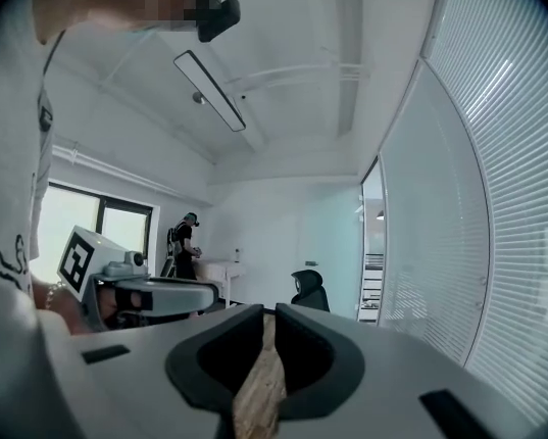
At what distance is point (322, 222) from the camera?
7.916 ft

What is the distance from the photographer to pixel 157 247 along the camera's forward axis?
2.241 m

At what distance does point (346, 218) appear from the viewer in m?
2.317

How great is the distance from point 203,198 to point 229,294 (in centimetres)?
184.9

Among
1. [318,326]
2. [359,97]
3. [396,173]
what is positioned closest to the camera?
[318,326]

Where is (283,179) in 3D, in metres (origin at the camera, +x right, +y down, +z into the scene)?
(0.164, -0.727, 2.750)

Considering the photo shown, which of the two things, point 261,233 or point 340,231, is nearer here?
point 340,231

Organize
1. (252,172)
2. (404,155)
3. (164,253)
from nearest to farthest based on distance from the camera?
(404,155)
(164,253)
(252,172)

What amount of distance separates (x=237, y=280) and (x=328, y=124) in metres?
3.240

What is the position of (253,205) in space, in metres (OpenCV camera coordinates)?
(-0.372, -0.254, 2.815)

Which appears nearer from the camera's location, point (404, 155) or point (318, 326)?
point (318, 326)

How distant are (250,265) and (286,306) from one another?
8.770 ft

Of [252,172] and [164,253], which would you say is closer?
[164,253]

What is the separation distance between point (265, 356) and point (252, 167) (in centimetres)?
306.3

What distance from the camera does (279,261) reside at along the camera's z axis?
2.498 metres

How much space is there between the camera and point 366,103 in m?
1.566

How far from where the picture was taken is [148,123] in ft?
6.079

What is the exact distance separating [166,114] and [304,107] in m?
2.299

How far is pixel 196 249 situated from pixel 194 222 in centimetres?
46.6

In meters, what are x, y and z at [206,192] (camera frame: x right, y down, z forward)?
(-1.429, -0.587, 3.140)

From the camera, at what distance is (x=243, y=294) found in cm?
258.2

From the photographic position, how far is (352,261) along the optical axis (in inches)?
85.62

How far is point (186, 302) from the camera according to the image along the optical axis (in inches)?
5.42
